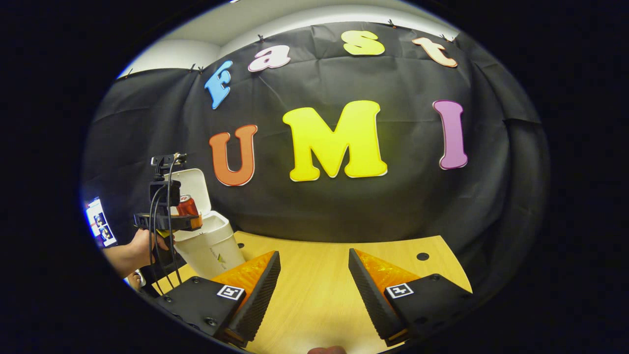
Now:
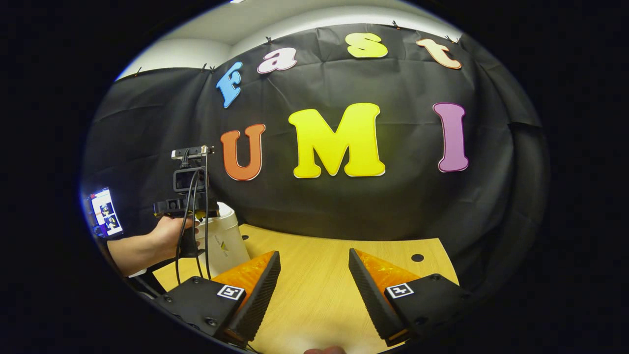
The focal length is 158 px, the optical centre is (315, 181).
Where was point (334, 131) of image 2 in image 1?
[332, 130]
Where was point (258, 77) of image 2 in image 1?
[249, 75]
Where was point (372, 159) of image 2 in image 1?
[373, 159]
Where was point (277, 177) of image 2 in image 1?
[272, 181]
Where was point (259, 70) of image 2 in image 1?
[250, 68]
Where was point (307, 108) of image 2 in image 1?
[303, 106]
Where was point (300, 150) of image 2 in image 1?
[296, 151]
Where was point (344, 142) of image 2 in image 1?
[344, 142]
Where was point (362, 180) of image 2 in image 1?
[363, 180]
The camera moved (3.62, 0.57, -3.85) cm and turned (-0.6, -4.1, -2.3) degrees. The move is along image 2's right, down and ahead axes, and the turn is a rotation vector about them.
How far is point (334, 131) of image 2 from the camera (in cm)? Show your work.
Match in image 1: (332, 130)
Lens distortion: too large to triangulate
Estimated depth ≈ 57.6 cm
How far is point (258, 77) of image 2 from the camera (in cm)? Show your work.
Match in image 1: (249, 75)
Lens distortion: too large to triangulate
Estimated depth ≈ 65.1 cm
